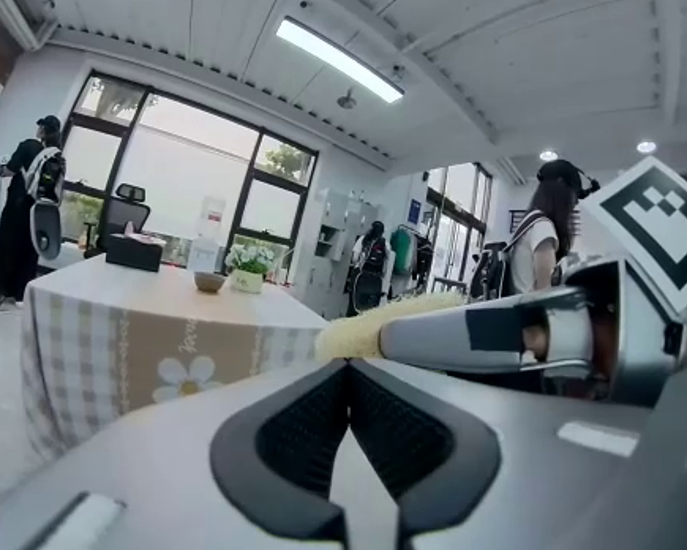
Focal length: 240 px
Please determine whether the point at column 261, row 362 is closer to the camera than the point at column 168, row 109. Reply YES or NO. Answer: YES
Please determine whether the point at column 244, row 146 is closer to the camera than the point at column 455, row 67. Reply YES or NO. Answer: NO
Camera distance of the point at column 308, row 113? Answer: about 2.92 m
